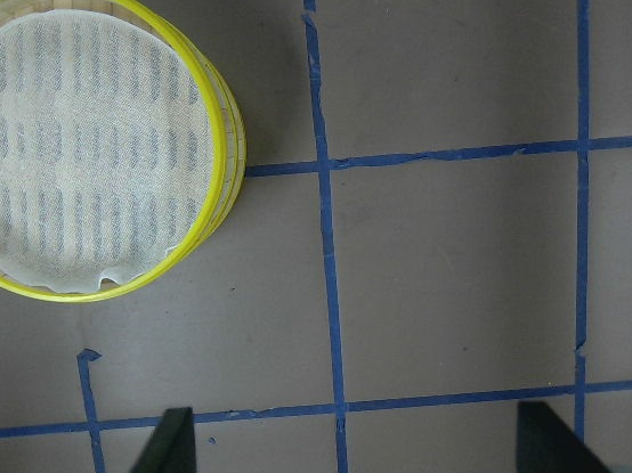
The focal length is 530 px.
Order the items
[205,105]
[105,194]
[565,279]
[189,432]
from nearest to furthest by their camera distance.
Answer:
[189,432] < [205,105] < [105,194] < [565,279]

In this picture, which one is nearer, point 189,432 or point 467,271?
point 189,432

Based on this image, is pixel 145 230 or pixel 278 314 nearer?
pixel 145 230

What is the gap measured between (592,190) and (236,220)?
1.065ft

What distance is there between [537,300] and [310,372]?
0.738 feet

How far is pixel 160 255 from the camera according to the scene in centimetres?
39.6

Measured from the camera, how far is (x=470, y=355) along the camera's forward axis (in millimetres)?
511

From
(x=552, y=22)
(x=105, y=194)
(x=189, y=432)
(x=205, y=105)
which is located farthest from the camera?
(x=552, y=22)

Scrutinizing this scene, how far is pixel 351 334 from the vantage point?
0.506 m

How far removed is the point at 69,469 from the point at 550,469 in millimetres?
536

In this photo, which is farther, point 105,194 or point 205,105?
point 105,194

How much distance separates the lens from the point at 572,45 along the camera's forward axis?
1.501 ft

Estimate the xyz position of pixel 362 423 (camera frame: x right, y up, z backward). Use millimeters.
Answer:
(45, -183, -523)

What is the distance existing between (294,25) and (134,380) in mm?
362

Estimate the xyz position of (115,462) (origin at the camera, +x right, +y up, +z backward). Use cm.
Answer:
(-19.9, -22.5, -53.0)

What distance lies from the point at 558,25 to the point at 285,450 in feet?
1.531

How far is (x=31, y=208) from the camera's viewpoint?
15.53 inches

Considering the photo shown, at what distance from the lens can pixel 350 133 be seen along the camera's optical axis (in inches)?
18.52

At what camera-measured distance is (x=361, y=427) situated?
0.524m

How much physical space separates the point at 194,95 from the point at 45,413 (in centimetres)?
35.6

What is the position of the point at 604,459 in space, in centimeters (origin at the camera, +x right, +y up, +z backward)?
(28.7, -22.3, -53.3)

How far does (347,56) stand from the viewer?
0.458 metres

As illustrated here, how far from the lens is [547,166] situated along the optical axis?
1.566ft
